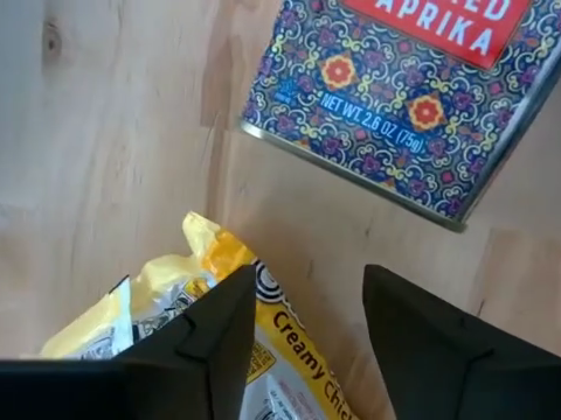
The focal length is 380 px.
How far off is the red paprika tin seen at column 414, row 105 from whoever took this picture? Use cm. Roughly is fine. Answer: Around 9 centimeters.
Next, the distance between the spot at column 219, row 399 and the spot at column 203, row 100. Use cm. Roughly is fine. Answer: Around 11 centimeters.
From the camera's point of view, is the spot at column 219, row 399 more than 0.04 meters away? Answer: Yes.
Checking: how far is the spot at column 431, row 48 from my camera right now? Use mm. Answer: Around 86 millimeters.
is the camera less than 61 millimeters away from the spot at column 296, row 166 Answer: No.
